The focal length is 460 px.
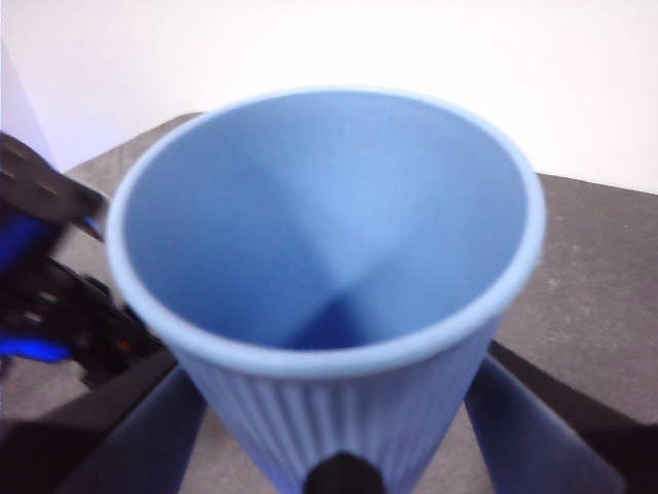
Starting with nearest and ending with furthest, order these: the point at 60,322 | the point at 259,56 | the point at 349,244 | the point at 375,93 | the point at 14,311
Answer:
the point at 375,93
the point at 349,244
the point at 14,311
the point at 60,322
the point at 259,56

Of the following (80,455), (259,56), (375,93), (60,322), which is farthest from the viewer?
(259,56)

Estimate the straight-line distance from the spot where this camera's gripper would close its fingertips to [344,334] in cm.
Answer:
1.8

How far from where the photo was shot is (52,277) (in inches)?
11.46

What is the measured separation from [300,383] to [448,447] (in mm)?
398

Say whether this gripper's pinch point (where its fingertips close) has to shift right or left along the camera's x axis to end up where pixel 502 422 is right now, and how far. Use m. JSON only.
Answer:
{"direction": "right", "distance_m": 0.037}

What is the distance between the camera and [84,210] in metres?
0.279

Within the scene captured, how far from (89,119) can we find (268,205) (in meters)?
1.315

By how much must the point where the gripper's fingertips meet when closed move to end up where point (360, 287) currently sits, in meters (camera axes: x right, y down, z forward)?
(0.007, -0.013, 0.006)

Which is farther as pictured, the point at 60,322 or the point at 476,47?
the point at 476,47

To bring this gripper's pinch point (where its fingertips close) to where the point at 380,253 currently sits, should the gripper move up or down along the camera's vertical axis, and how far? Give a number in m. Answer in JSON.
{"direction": "up", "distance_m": 0.024}

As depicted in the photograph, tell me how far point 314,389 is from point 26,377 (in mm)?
549

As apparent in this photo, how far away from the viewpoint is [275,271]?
0.132m

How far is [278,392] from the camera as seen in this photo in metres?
0.063

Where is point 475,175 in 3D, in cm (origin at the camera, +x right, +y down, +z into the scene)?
(2.8, -1.4, 9.5)

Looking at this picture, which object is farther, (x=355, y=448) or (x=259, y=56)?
(x=259, y=56)

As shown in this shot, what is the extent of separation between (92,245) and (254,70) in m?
0.466

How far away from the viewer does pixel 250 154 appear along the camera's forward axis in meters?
0.110

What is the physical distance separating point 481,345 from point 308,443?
1.26 inches

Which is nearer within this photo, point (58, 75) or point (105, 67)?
point (105, 67)

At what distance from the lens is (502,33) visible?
2.230ft

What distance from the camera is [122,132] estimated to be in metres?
1.193

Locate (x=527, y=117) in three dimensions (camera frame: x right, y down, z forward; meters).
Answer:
(0.300, -0.201, 0.733)

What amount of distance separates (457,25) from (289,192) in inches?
27.16

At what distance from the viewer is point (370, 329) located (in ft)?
0.476

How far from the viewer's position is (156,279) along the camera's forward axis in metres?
0.086

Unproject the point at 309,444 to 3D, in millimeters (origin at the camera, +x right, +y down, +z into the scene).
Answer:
(-4, 33, 76)
